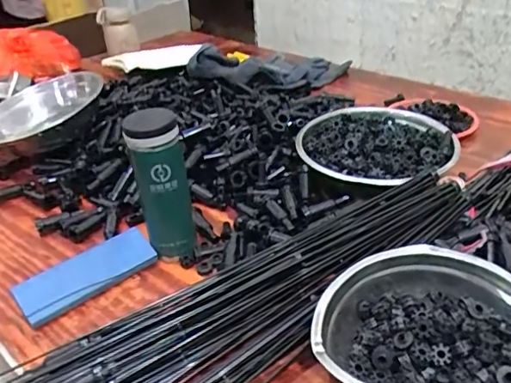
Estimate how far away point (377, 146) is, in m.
0.717
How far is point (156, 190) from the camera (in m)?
0.577
